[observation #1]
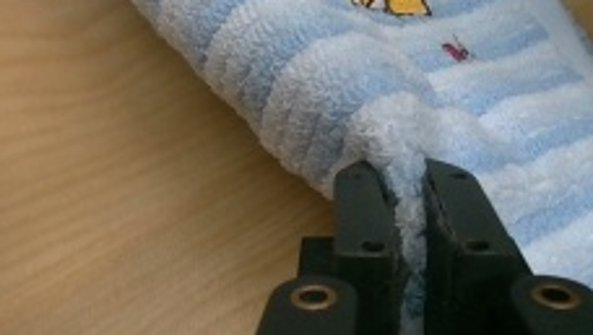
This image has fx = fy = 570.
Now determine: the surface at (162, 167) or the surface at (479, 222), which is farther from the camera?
the surface at (162, 167)
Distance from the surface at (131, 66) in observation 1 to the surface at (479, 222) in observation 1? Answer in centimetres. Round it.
14 cm
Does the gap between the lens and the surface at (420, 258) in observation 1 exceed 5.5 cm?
yes
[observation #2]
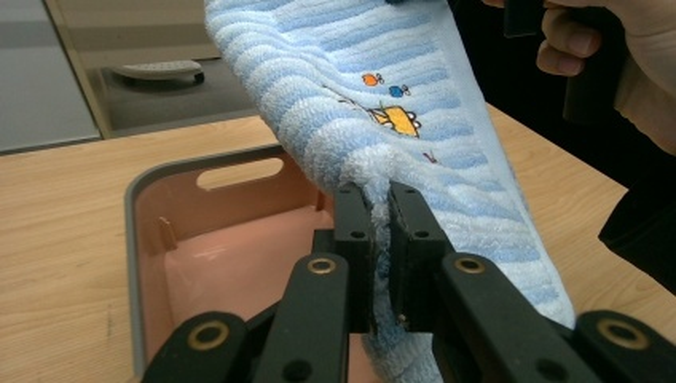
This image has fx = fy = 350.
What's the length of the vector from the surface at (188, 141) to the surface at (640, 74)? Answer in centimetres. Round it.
47 cm
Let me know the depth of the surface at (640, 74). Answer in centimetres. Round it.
19 cm
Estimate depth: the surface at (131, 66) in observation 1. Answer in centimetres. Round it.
19 cm
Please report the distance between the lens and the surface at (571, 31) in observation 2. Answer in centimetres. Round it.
19 cm
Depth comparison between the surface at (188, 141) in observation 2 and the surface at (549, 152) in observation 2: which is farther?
the surface at (549, 152) in observation 2
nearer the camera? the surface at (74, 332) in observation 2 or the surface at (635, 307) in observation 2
the surface at (74, 332) in observation 2
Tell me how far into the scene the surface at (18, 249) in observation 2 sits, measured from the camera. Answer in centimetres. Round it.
32 cm
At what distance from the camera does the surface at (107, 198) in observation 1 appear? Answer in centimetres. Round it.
16 cm
